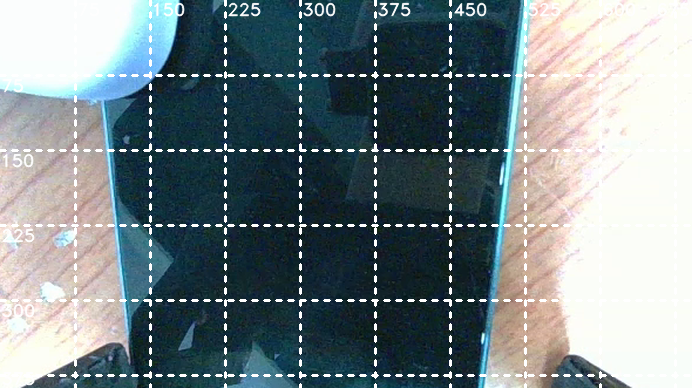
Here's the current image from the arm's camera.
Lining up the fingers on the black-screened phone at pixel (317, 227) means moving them 0.5 centimeters left and 3.3 centimeters up.
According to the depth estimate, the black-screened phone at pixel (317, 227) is 8.1 centimeters from the camera.
